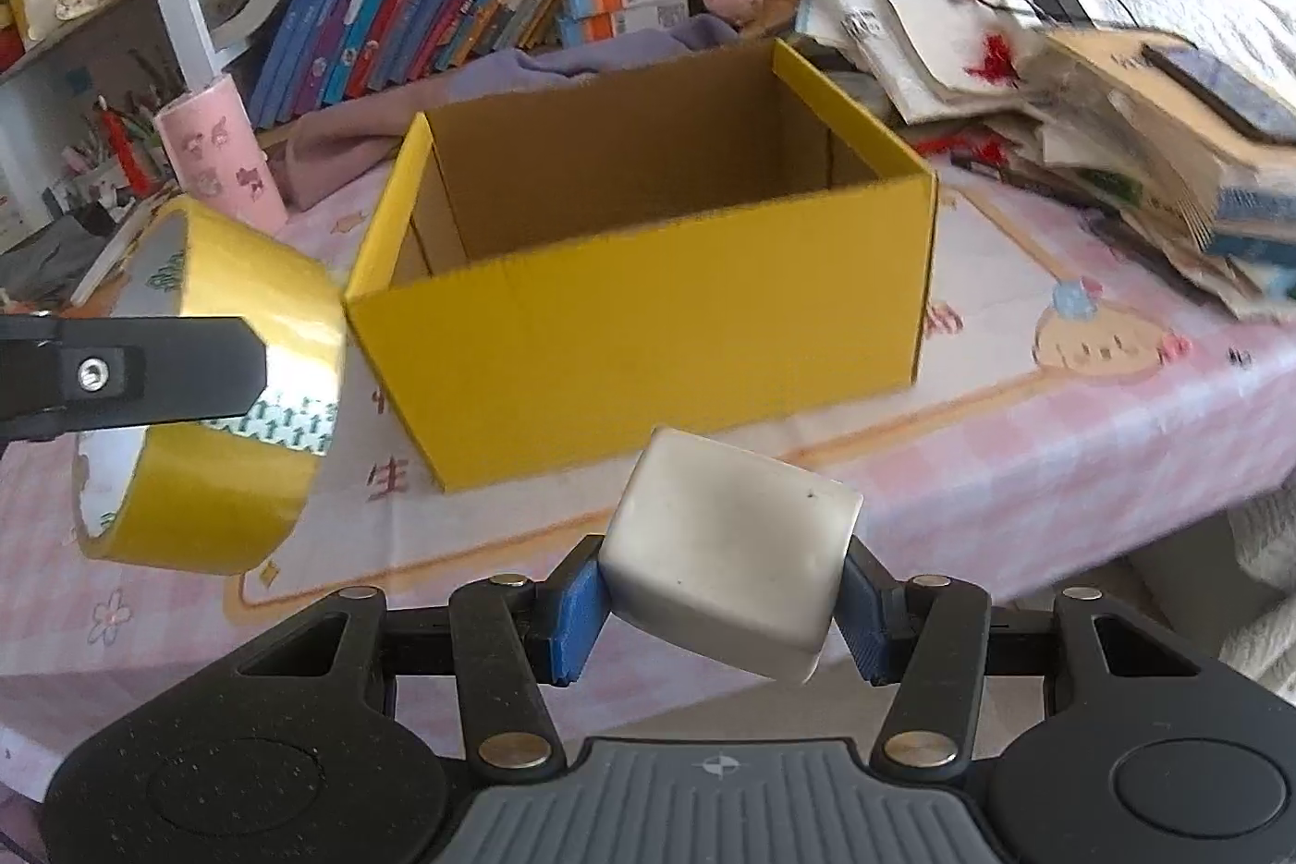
Prompt: After spinning the image half a turn, is the tape roll on the left-hand side?
Response: No

Prompt: If I pad the canvas so the tape roll ends up centred, which side needs the extra padding, left or right?
Response: Left

